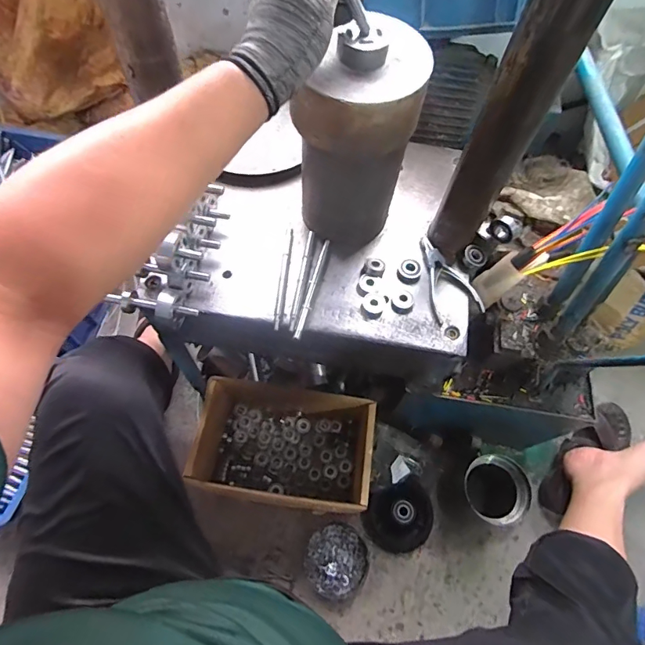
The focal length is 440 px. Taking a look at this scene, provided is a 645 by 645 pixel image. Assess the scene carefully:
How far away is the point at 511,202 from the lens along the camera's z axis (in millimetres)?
780

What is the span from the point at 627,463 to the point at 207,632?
86.3 centimetres

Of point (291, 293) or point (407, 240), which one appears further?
point (407, 240)

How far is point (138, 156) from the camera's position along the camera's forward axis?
0.999 feet

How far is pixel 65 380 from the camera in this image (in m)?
0.47

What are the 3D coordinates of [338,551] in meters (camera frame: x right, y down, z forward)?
(0.032, 0.459, 0.875)

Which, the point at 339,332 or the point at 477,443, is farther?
the point at 477,443

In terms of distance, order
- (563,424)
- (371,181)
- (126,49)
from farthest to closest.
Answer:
(563,424)
(371,181)
(126,49)

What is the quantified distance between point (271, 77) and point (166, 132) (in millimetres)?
99

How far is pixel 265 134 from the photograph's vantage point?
27.43 inches

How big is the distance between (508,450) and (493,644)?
0.52m

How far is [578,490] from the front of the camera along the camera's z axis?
0.87m

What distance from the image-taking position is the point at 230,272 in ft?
2.05

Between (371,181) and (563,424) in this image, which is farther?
(563,424)

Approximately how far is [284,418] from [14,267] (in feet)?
2.44

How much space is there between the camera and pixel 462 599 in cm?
86.4

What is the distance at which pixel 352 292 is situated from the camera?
2.028 ft

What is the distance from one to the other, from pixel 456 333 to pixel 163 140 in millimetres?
441

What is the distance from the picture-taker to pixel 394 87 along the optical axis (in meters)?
0.43

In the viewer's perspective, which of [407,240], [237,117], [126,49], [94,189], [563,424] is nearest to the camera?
[94,189]

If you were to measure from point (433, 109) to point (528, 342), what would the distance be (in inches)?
19.67

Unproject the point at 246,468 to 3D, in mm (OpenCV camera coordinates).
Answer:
(-156, 302, 902)

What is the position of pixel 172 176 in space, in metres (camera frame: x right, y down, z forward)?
(-0.112, -0.109, 0.327)
